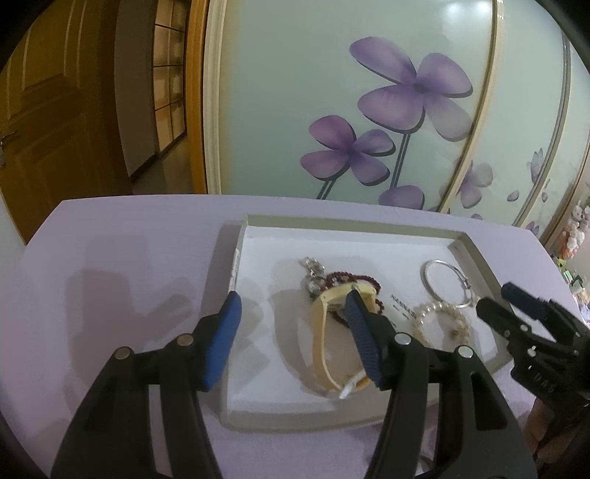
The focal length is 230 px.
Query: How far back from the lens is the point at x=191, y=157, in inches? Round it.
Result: 21 in
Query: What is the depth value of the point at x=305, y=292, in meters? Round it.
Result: 0.19 m
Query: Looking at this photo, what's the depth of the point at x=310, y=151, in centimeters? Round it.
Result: 59 cm
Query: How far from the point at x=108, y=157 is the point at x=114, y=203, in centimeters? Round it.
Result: 138 cm
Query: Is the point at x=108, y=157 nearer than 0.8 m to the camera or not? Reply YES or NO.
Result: NO
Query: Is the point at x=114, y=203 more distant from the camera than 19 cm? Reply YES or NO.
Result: YES
